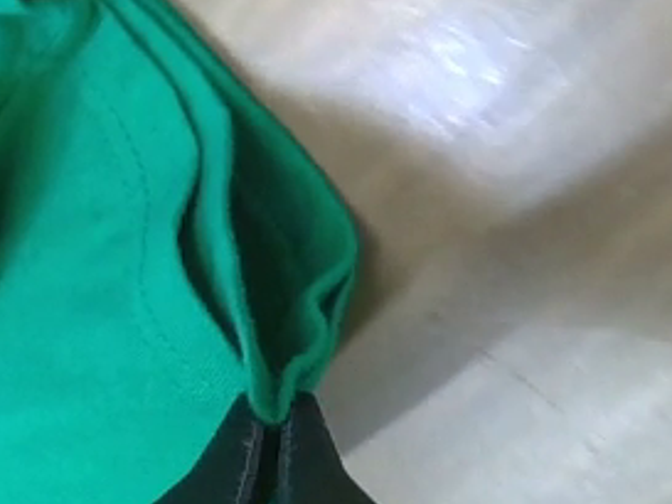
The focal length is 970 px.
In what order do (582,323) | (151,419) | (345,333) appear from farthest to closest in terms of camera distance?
(151,419), (345,333), (582,323)

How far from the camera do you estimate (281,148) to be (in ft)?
0.565

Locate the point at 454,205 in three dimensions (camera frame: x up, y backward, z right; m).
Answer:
(0.008, -0.166, 0.020)

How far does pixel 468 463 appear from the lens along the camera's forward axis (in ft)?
0.598

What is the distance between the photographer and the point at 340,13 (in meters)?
0.164

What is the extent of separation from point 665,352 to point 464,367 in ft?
0.116

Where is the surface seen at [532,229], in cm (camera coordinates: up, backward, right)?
(0.4, -16.1, 3.3)

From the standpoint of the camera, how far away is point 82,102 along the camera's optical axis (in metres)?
0.186

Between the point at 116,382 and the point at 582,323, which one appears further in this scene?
the point at 116,382

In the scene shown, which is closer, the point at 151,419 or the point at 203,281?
the point at 203,281

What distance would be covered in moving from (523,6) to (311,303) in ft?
0.198

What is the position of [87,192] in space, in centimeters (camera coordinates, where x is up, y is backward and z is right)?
(1.2, -19.2, -4.9)

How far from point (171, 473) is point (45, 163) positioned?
0.071 meters

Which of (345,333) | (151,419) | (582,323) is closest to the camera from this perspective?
(582,323)

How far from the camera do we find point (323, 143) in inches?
6.81

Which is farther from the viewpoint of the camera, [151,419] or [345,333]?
[151,419]

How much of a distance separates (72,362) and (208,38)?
7.9 centimetres

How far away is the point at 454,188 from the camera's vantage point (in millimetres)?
165

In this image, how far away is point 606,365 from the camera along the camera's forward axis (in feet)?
0.537

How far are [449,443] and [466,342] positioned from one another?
0.022 m

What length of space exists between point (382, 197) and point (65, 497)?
0.369 ft

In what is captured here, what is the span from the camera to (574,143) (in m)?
0.154

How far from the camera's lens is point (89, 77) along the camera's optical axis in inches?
7.26
